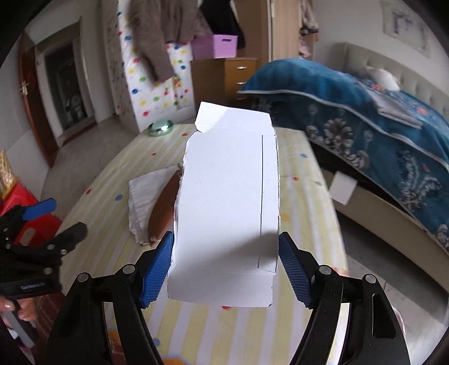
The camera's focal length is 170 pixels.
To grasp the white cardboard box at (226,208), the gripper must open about 69 millimetres.
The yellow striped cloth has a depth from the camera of 114 millimetres.
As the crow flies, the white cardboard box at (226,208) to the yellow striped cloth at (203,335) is 119 millimetres.
